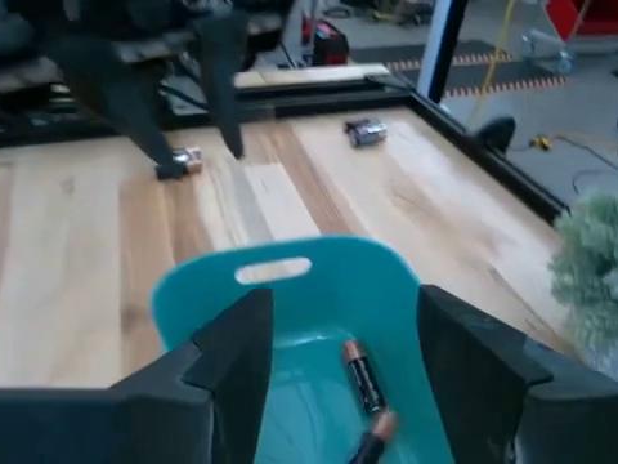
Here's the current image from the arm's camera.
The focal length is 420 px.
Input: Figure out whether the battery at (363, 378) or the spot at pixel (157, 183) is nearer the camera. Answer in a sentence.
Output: Looking at the spot at pixel (157, 183) and the battery at (363, 378), what sits nearer the lens is the battery at (363, 378).
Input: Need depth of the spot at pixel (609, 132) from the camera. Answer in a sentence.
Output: From the viewpoint of this photo, the spot at pixel (609, 132) is 101.5in away.
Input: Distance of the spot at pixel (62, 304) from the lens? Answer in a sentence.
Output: From the lens, the spot at pixel (62, 304) is about 12.0in away.
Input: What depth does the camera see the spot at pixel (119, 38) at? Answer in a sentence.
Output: The spot at pixel (119, 38) sits 8.6in from the camera.
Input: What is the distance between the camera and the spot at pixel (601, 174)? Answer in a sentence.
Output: The camera depth at the spot at pixel (601, 174) is 86.0in.
